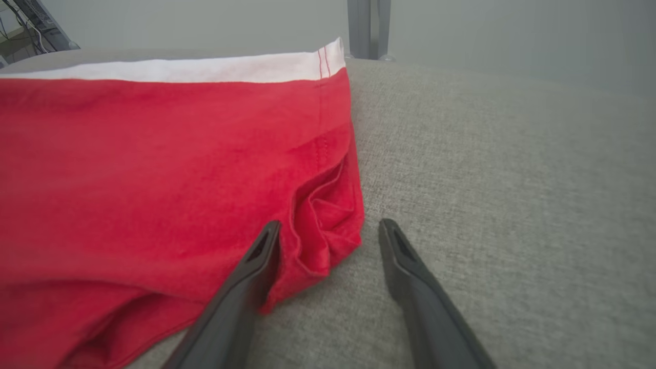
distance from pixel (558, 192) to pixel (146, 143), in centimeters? 20.0 cm
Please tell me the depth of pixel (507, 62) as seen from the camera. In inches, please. 15.6 in
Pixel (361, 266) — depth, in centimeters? 9.0 cm
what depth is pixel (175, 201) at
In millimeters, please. 106 mm
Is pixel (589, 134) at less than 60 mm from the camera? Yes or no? no
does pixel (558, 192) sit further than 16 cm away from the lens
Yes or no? no
